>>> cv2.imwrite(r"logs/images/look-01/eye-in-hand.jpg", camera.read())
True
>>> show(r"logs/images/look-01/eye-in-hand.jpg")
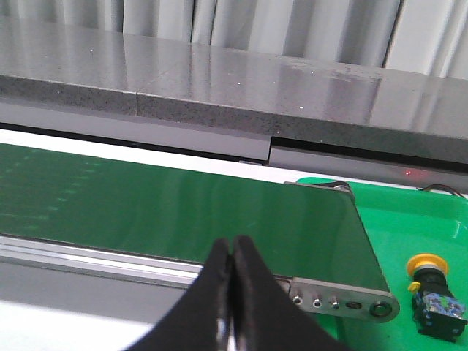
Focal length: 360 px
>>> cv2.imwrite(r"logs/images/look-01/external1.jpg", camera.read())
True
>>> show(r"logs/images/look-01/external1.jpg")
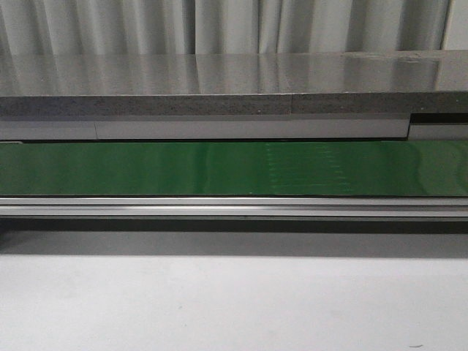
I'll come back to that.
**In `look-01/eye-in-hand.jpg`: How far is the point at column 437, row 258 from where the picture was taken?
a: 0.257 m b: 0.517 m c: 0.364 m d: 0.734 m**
c: 0.364 m

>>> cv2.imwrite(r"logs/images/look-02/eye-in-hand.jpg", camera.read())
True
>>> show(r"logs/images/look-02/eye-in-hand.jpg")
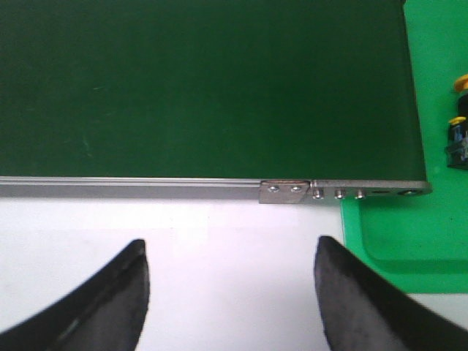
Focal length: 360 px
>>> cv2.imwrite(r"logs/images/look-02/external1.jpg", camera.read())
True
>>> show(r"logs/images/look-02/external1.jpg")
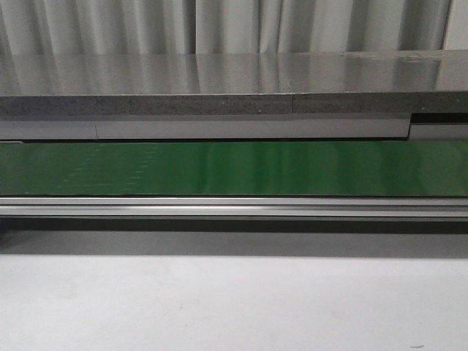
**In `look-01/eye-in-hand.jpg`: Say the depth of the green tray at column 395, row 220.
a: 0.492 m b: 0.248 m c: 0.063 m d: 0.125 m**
a: 0.492 m

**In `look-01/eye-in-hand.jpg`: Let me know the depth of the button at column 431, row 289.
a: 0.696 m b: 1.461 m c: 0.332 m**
c: 0.332 m

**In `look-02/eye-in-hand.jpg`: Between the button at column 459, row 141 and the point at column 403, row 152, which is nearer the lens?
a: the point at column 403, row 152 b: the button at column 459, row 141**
a: the point at column 403, row 152

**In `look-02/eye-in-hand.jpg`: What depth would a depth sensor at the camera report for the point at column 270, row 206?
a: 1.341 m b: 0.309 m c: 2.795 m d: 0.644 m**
b: 0.309 m

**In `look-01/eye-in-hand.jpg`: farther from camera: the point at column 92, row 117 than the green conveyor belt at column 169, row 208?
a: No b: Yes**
b: Yes

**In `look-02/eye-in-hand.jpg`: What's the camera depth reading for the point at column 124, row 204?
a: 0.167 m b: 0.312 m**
b: 0.312 m

